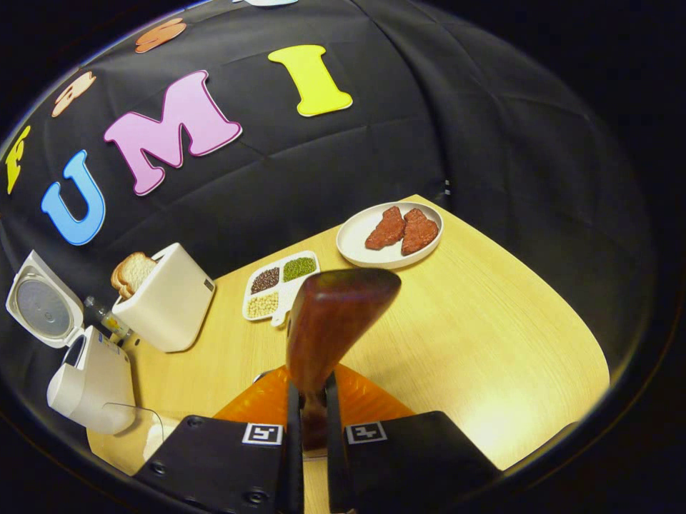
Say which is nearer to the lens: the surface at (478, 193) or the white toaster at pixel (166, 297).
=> white toaster at pixel (166, 297)
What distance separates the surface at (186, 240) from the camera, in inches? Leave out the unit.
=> 21
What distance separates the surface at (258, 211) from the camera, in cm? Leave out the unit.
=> 56
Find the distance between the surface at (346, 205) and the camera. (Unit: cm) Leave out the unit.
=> 63
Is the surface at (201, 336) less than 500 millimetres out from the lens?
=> Yes.
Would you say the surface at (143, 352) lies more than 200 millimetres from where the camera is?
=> Yes.
